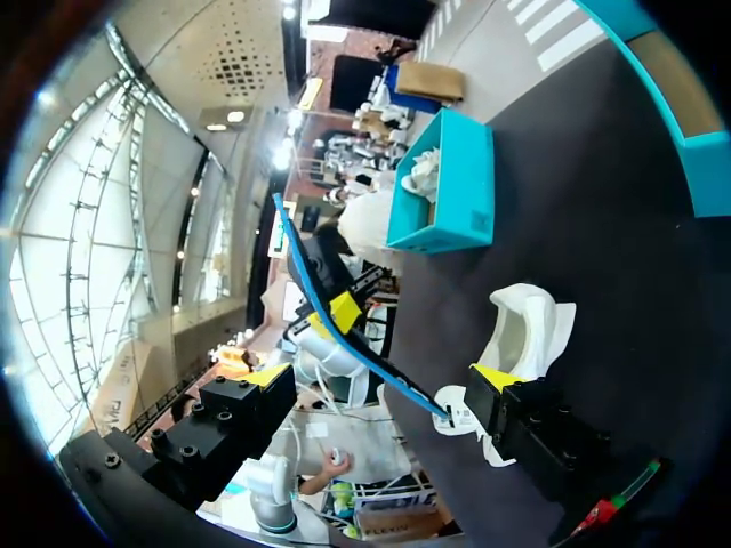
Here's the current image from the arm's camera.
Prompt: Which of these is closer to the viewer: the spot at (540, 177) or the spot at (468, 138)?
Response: spot at (540, 177)

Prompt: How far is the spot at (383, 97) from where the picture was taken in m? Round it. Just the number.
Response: 2.45

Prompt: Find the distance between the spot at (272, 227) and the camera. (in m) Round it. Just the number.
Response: 6.41

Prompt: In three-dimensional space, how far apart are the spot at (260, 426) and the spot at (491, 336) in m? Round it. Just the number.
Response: 0.45

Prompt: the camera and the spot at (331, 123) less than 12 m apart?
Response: Yes.

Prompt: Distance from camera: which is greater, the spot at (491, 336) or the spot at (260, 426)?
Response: spot at (491, 336)

